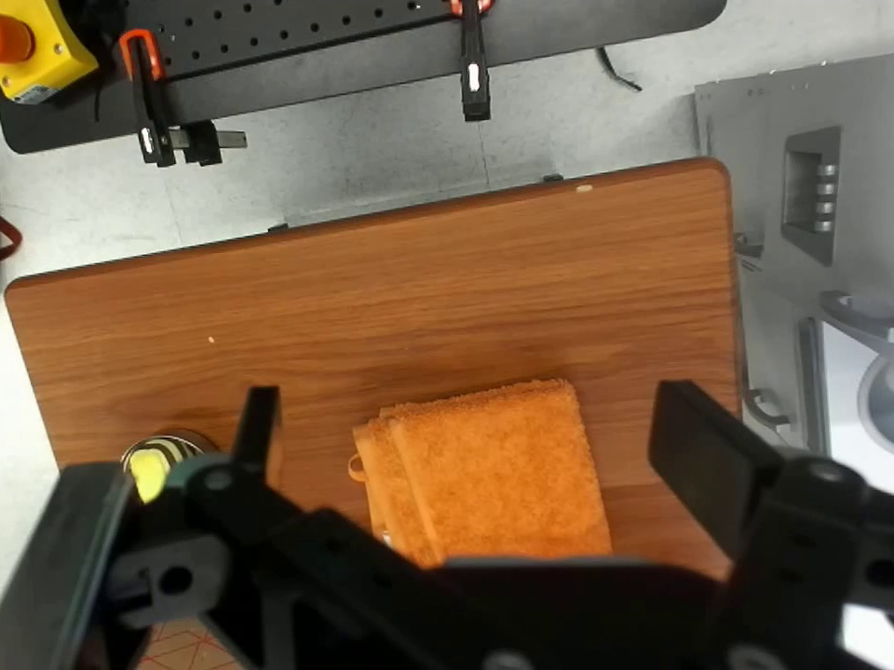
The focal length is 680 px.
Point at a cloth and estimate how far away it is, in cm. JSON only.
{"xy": [506, 475], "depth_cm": 54.0}
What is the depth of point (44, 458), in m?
1.568
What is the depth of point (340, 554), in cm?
8.9
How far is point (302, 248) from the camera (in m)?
0.544
